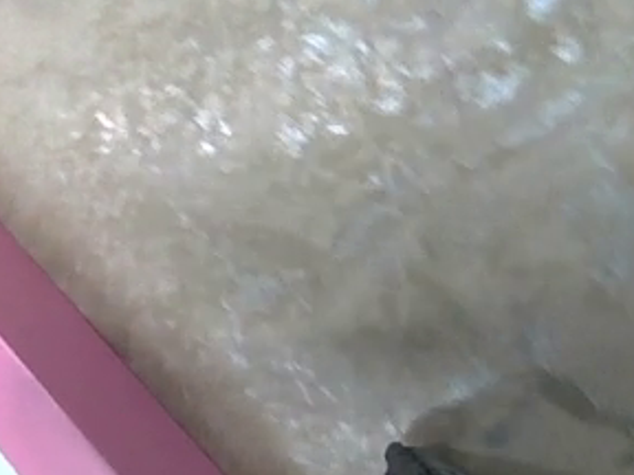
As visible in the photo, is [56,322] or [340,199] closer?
[340,199]

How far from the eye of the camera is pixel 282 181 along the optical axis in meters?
0.153

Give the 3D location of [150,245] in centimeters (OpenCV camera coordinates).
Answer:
(-3.0, 0.1, 16.8)

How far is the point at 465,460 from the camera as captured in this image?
5.86 inches

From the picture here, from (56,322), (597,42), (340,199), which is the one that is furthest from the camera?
(56,322)

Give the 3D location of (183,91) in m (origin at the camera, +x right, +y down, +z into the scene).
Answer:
(-0.022, -0.024, 0.158)

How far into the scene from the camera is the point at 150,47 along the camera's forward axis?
15.9 cm

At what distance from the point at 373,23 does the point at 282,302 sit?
0.152 feet

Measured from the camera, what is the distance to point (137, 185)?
16.6 cm

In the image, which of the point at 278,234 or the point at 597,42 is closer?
the point at 597,42

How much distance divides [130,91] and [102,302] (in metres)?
0.040

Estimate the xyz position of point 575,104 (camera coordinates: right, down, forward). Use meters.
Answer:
(0.032, -0.017, 0.131)

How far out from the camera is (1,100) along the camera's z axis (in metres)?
0.177

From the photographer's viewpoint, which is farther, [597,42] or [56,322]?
[56,322]

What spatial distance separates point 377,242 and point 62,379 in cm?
6.3

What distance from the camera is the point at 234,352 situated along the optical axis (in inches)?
6.47

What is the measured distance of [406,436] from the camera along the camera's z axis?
15.3cm

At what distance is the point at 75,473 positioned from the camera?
0.541 feet

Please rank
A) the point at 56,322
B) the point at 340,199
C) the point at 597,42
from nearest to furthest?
the point at 597,42, the point at 340,199, the point at 56,322

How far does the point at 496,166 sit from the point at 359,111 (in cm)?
2.1

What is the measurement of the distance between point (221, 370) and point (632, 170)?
0.074 m

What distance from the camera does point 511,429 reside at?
145 millimetres

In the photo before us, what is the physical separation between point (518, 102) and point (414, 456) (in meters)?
0.051
